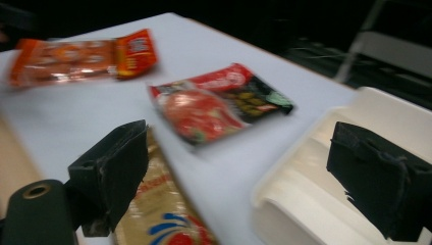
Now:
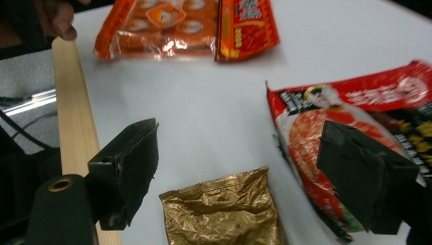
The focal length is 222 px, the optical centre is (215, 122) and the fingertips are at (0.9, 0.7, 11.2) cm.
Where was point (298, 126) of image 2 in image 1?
[168, 101]
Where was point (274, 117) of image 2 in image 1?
[153, 99]
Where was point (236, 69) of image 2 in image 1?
[131, 82]
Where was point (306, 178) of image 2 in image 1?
[176, 124]
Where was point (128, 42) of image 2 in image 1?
[39, 73]
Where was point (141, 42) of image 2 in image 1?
[51, 72]
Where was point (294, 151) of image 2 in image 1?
[167, 114]
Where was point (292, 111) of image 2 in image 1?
[165, 94]
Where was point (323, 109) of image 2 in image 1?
[183, 91]
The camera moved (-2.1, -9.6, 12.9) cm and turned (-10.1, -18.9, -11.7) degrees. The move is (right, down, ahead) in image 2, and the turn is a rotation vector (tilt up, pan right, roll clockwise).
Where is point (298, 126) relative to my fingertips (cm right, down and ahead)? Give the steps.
Same point in image 1: (168, 101)
Lens distortion: small
Without the rotation = (168, 101) rotated by (10.1, 18.9, 11.7) degrees = (251, 59)
Disparity in y = 59 - 126 = -67 px
Pixels from centre = 59 - 122 = -63 px
Depth = (focal length · move down - pixels from centre · move ahead) / disparity = (222 · (-9.6) - (-63) · 12.9) / (-67) = (-2131.2 - (-812.7)) / (-67) = -1318.5 / (-67) = 19.7 cm
Right of the camera = (x - centre x) · depth / focal length = (298 - 215) · 19.7 / 222 = 7.4 cm
Down from the camera = (y - centre y) · depth / focal length = (126 - 122) · 19.7 / 222 = 0.4 cm
From the fingertips = (right, down, depth) - fingertips = (7.4, 0.4, 19.7) - (0.9, 0.7, 11.2) = (6.5, -0.3, 8.5) cm
Between the fingers? no
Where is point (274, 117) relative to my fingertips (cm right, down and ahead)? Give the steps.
Same point in image 1: (153, 99)
Lens distortion: small
Without the rotation = (153, 99) rotated by (10.1, 18.9, 11.7) degrees = (237, 55)
Disparity in y = 55 - 117 = -62 px
Pixels from centre = 55 - 122 = -67 px
Depth = (focal length · move down - pixels from centre · move ahead) / disparity = (222 · (-9.6) - (-67) · 12.9) / (-62) = (-2131.2 - (-864.3)) / (-62) = -1266.9 / (-62) = 20.4 cm
Right of the camera = (x - centre x) · depth / focal length = (274 - 215) · 20.4 / 222 = 5.4 cm
Down from the camera = (y - centre y) · depth / focal length = (117 - 122) · 20.4 / 222 = -0.5 cm
From the fingertips = (right, down, depth) - fingertips = (5.4, -0.5, 20.4) - (0.9, 0.7, 11.2) = (4.5, -1.2, 9.2) cm
Between the fingers? no
